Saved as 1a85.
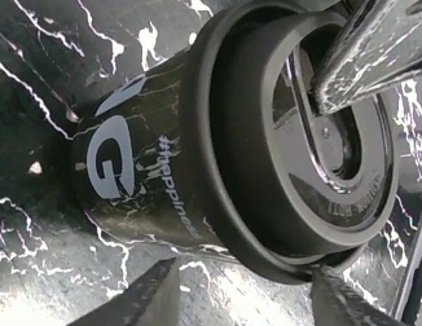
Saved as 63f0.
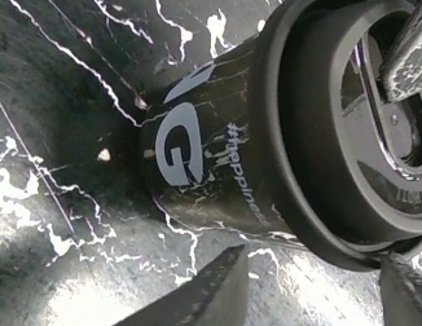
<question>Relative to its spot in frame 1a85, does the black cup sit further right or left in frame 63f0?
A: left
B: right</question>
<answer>B</answer>
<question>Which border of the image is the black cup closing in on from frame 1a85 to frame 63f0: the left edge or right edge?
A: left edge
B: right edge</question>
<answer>B</answer>
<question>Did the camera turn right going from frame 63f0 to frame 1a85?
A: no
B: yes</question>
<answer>B</answer>
